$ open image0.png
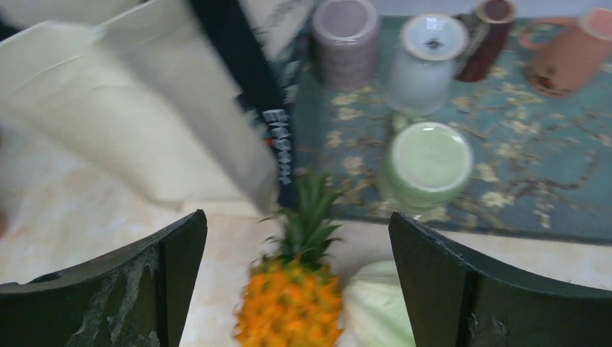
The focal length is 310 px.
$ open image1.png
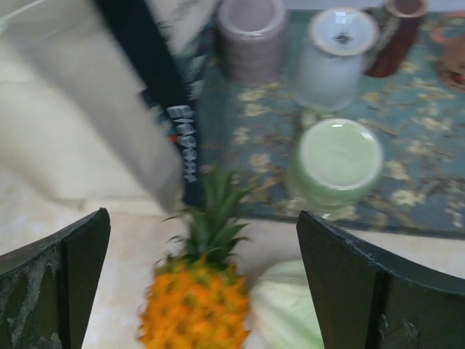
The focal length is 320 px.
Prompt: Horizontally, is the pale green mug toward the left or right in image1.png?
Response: right

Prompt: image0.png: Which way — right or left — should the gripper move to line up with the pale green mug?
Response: right

